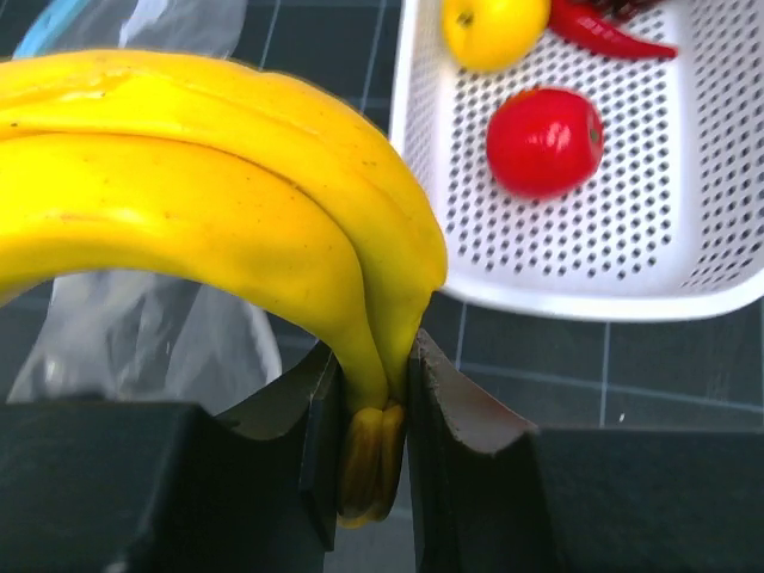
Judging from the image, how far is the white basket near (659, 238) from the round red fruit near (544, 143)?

11.9 centimetres

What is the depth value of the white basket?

34.2 centimetres

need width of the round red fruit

8.0 centimetres

